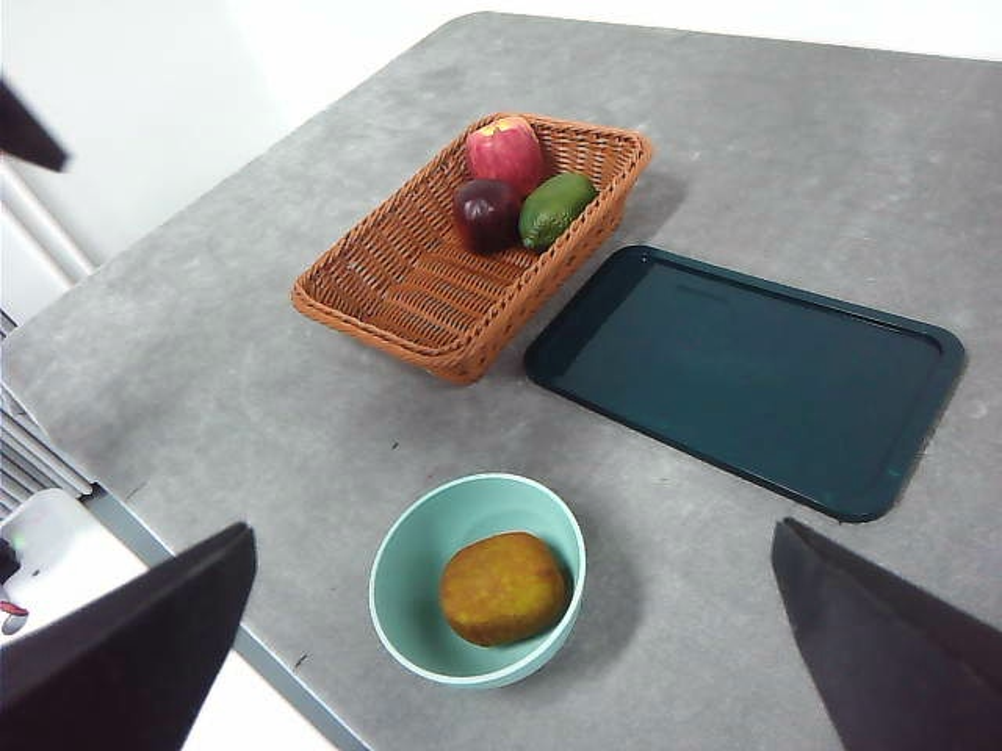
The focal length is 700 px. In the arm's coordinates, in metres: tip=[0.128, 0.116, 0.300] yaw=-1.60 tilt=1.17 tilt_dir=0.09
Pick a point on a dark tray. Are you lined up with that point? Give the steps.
Dark tray: at (752, 377)
Spot straight below the gripper: below the image
Gap right in the image ≈ 0.097 m
Gap up in the image ≈ 0.275 m
Image right, in the arm's axes = (cos(yaw), sin(yaw)) = (cos(-1.60), sin(-1.60)) = (-0.029, -1.000)
Image up, in the arm's axes = (-sin(yaw), cos(yaw)) = (1.000, -0.029)
Move = gap right × image right + gap up × image up = 0.097 × (-0.029, -1.000) + 0.275 × (1.000, -0.029) = (0.272, -0.105) m
Goal = tip + move = (0.128, 0.116) + (0.272, -0.105) = (0.400, 0.011) m
Length of the move = √(0.272² + (-0.105)²) = 0.292 m
Lined up (within 0.02 m)? 0.292 ≥ 0.02, so no
